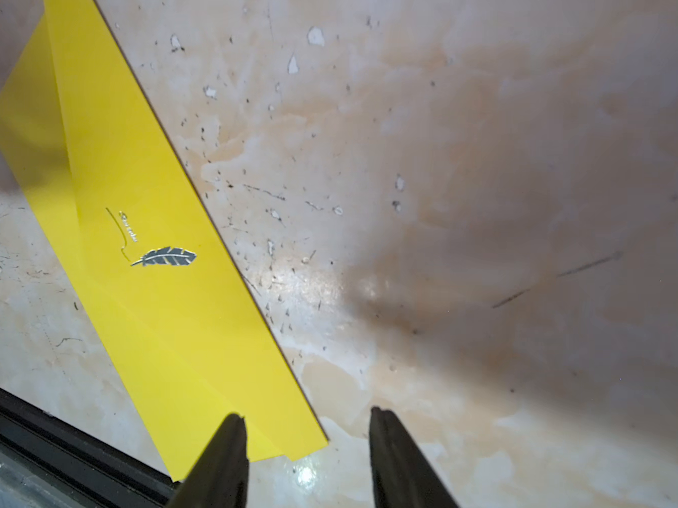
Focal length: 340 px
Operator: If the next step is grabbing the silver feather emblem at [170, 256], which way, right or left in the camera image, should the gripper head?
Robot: left
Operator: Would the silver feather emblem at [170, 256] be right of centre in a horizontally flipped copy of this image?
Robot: yes
